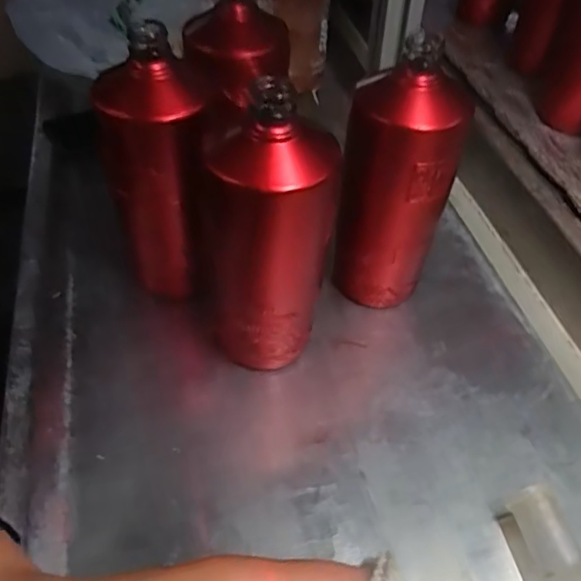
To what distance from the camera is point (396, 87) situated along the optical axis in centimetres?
37.9

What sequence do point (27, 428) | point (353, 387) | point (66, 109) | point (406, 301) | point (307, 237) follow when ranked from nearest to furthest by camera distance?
point (307, 237)
point (27, 428)
point (353, 387)
point (406, 301)
point (66, 109)

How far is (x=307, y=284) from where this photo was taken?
0.39 meters

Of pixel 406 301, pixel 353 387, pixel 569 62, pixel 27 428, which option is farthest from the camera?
pixel 569 62

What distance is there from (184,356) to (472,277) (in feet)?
0.89

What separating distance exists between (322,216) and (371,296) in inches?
6.18

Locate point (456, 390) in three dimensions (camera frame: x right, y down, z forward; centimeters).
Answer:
(12.8, 7.7, 44.6)

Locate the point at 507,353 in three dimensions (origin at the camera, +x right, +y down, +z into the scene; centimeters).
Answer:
(17.8, 5.1, 47.4)

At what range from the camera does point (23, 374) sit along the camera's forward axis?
426 mm

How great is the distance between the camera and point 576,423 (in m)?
0.44

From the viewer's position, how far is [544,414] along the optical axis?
441 mm

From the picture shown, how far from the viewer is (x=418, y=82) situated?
0.38 m

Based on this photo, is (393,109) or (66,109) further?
(66,109)

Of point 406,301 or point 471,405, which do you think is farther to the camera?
point 406,301

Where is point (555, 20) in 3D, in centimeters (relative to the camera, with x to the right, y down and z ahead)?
(31.1, -31.6, 67.7)

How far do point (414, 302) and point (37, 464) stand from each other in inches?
12.53

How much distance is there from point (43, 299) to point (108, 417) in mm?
127

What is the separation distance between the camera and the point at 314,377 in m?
0.45

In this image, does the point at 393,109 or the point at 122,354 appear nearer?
the point at 393,109

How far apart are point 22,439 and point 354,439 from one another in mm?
230

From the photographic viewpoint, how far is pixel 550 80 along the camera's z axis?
26.63 inches

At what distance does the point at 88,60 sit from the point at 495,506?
2.289ft

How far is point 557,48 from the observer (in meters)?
0.67
